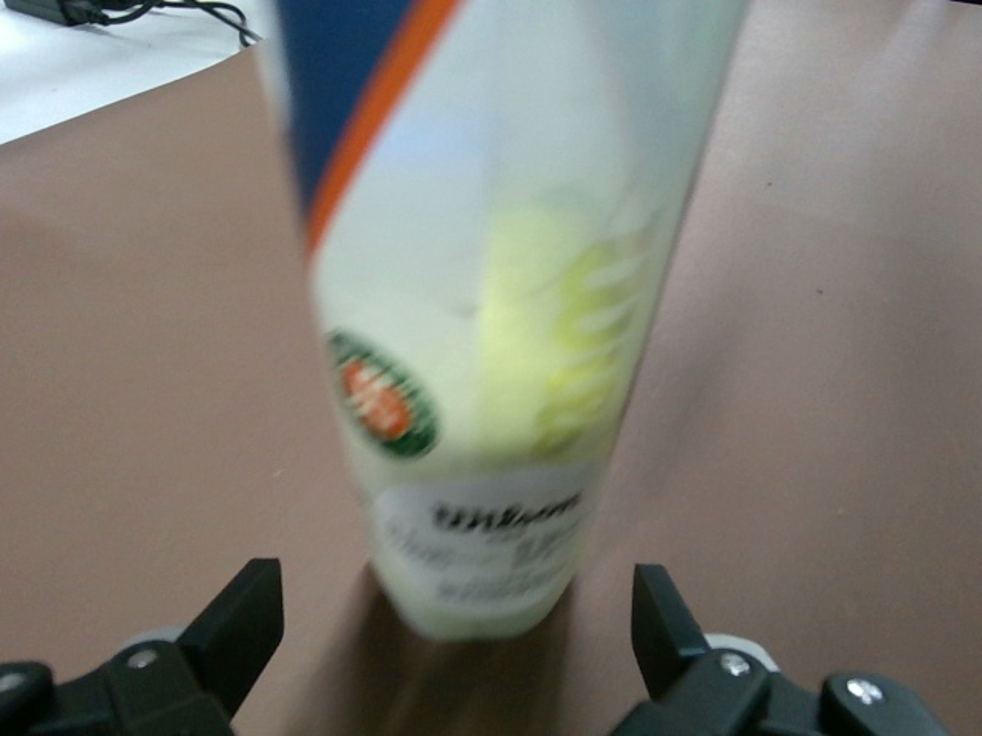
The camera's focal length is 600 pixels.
up/down move to align with the can seen at (491, 307) (tool frame): 3.1 inches up
up/down move to align with the ball seen at (562, 328) (tool frame): 3.0 inches up
gripper lateral delta to the can seen at (491, 307): 0.4 inches right
lateral move to align with the ball seen at (562, 328): 0.9 inches right
